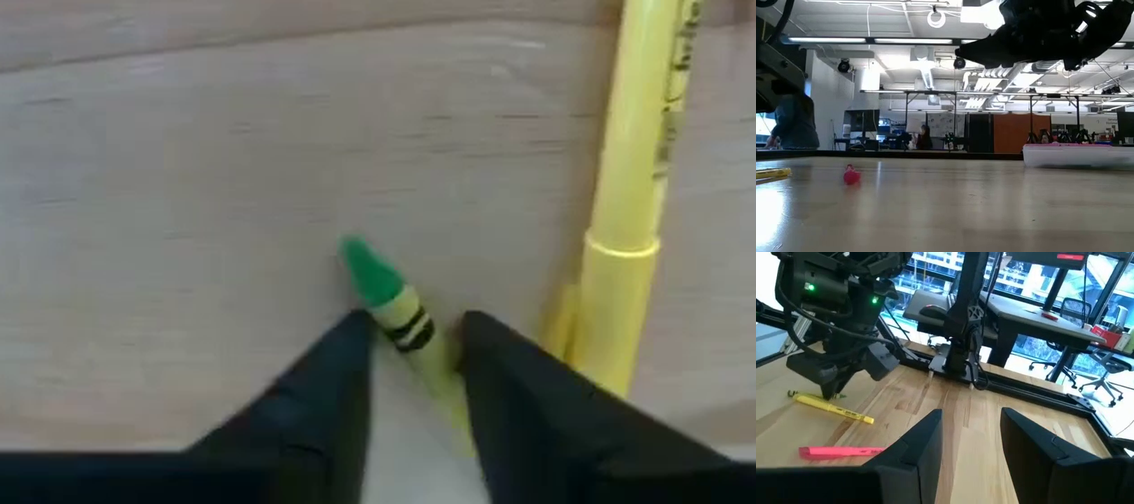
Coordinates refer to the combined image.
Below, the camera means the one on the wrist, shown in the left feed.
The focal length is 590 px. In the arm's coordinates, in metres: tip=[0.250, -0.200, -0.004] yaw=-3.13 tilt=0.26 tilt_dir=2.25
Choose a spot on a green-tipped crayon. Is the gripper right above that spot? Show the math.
Green-tipped crayon: pixel (393, 296)
Where the gripper would land: (423, 340)
Error right in the picture ≈ -0.007 m
Error up in the picture ≈ 0.016 m
Picture right, in the arm's axes = (cos(yaw), sin(yaw)) = (cos(-3.13), sin(-3.13)) = (-1.000, -0.012)
Picture up, in the arm's axes = (-sin(yaw), cos(yaw)) = (0.012, -1.000)
Move = error right × picture right + error up × picture up = -0.007 × (-1.000, -0.012) + 0.016 × (0.012, -1.000) = (0.007, -0.016) m
Goal = tip + move = (0.250, -0.200) + (0.007, -0.016) = (0.257, -0.216) m
Distance to move = √(0.007² + (-0.016)²) = 0.017 m
Lined up (within 0.02 m)? 0.017 < 0.02, so yes
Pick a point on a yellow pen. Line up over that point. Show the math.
Yellow pen: pixel (636, 126)
Where the gripper would land: (423, 340)
Error right in the picture ≈ 0.026 m
Error up in the picture ≈ 0.045 m
Picture right, in the arm's axes = (cos(yaw), sin(yaw)) = (cos(-3.13), sin(-3.13)) = (-1.000, -0.012)
Picture up, in the arm's axes = (-sin(yaw), cos(yaw)) = (0.012, -1.000)
Move = error right × picture right + error up × picture up = 0.026 × (-1.000, -0.012) + 0.045 × (0.012, -1.000) = (-0.025, -0.045) m
Goal = tip + move = (0.250, -0.200) + (-0.025, -0.045) = (0.225, -0.245) m
Distance to move = √((-0.025)² + (-0.045)²) = 0.051 m
Lined up already (within 0.02 m)? 0.051 ≥ 0.02, so no
